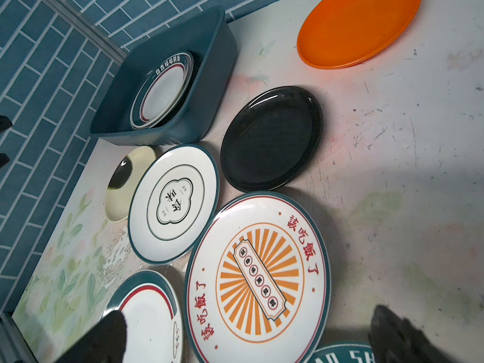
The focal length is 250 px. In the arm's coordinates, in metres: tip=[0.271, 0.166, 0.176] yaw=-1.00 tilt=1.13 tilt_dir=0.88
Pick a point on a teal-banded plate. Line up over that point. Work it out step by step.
Teal-banded plate: at (145, 300)
Spot straight below the gripper: (348, 335)
Error right in the image ≈ -0.274 m
Error up in the image ≈ 0.047 m
Image right, in the arm's axes = (cos(yaw), sin(yaw)) = (cos(-1.00), sin(-1.00)) = (0.540, -0.841)
Image up, in the arm's axes = (-sin(yaw), cos(yaw)) = (0.841, 0.540)
Move = error right * image right + error up * image up = -0.274 * (0.540, -0.841) + 0.047 * (0.841, 0.540) = (-0.108, 0.256) m
Goal = tip + move = (0.271, 0.166) + (-0.108, 0.256) = (0.163, 0.422) m
Length of the move = sqrt((-0.108)^2 + 0.256^2) = 0.278 m
Lined up before the move (within 0.02 m)? 0.278 >= 0.02, so no
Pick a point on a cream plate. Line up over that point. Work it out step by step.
Cream plate: at (258, 276)
Spot straight below the gripper: (348, 335)
Error right in the image ≈ -0.079 m
Error up in the image ≈ 0.053 m
Image right, in the arm's axes = (cos(yaw), sin(yaw)) = (cos(-1.00), sin(-1.00)) = (0.540, -0.841)
Image up, in the arm's axes = (-sin(yaw), cos(yaw)) = (0.841, 0.540)
Move = error right * image right + error up * image up = -0.079 * (0.540, -0.841) + 0.053 * (0.841, 0.540) = (0.002, 0.095) m
Goal = tip + move = (0.271, 0.166) + (0.002, 0.095) = (0.273, 0.261) m
Length of the move = sqrt(0.002^2 + 0.095^2) = 0.095 m
Lined up before the move (within 0.02 m)? 0.095 >= 0.02, so no
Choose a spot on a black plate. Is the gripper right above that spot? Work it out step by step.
Black plate: at (273, 135)
Spot straight below the gripper: (348, 335)
Error right in the image ≈ -0.045 m
Error up in the image ≈ 0.221 m
Image right, in the arm's axes = (cos(yaw), sin(yaw)) = (cos(-1.00), sin(-1.00)) = (0.540, -0.841)
Image up, in the arm's axes = (-sin(yaw), cos(yaw)) = (0.841, 0.540)
Move = error right * image right + error up * image up = -0.045 * (0.540, -0.841) + 0.221 * (0.841, 0.540) = (0.162, 0.157) m
Goal = tip + move = (0.271, 0.166) + (0.162, 0.157) = (0.433, 0.323) m
Length of the move = sqrt(0.162^2 + 0.157^2) = 0.226 m
Lined up (within 0.02 m)? 0.226 >= 0.02, so no
